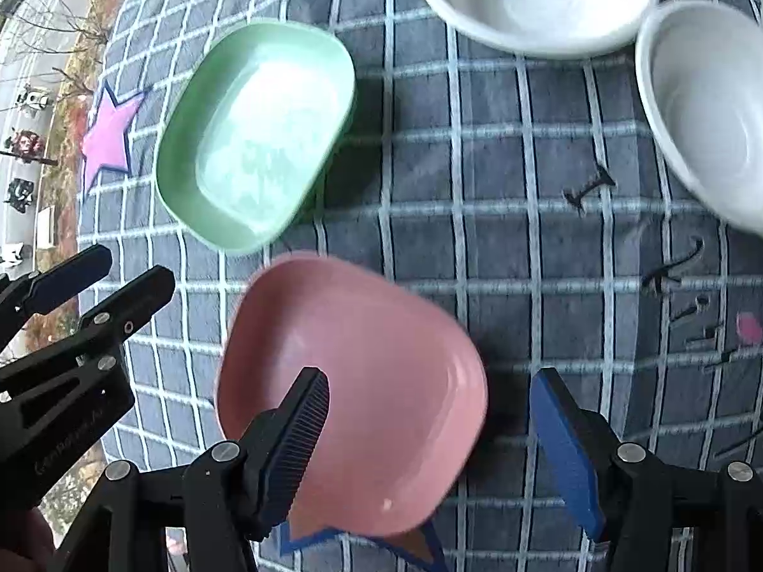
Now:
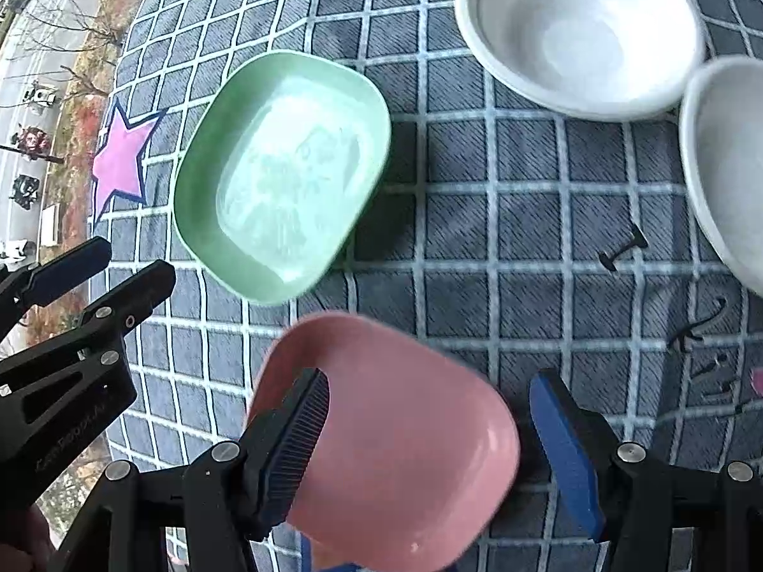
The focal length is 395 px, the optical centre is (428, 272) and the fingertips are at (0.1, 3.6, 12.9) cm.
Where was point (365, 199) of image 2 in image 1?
[330, 145]
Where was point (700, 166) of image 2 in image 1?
[662, 103]
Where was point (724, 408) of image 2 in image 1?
[709, 356]
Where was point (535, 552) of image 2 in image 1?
[516, 514]
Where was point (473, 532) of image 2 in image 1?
[447, 485]
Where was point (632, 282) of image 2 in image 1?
[601, 221]
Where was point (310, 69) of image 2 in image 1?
[283, 36]
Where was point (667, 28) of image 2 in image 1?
out of view
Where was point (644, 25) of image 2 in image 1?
out of view
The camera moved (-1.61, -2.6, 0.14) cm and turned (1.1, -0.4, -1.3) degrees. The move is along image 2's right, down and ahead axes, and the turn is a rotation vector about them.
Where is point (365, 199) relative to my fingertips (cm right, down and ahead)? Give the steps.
In image 1: (330, 145)
Lens distortion: too large to triangulate
Estimated depth ≈ 18.9 cm
Right of the camera = (x - centre x) · depth / focal length = (365 - 428) · 18.9 / 395 = -3.0 cm
Down from the camera = (y - centre y) · depth / focal length = (199 - 272) · 18.9 / 395 = -3.5 cm
Offset = (right, down, depth) - fingertips = (-3.0, -3.5, 18.9) - (0.1, 3.6, 12.9) = (-3.1, -7.1, 6.0) cm
Between the fingers? no
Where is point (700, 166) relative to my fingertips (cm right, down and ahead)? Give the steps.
In image 1: (662, 103)
Lens distortion: too large to triangulate
Estimated depth ≈ 17.2 cm
Right of the camera ≈ 14.9 cm
Down from the camera ≈ -5.8 cm
Offset = (right, down, depth) - fingertips = (14.9, -5.8, 17.2) - (0.1, 3.6, 12.9) = (14.8, -9.4, 4.3) cm
Between the fingers? no
